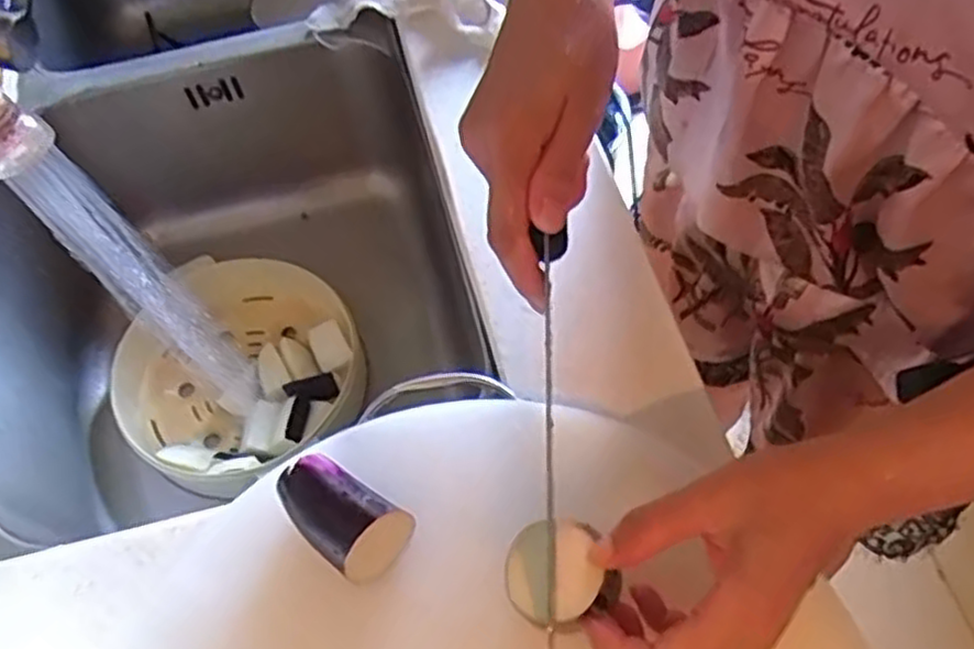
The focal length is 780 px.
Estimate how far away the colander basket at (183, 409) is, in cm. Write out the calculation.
Edge pixels: (108, 381), (366, 381)
Real size: about 21.4 cm
Apparent size = 366 - 108 = 258 px
Depth = focal length * real size / apparent size = 780 * 21.4 / 258 = 64.7 cm
